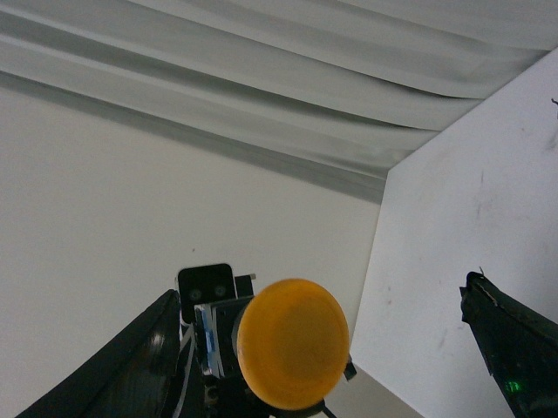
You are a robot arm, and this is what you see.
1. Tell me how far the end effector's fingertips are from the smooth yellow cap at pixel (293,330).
1.3 cm.
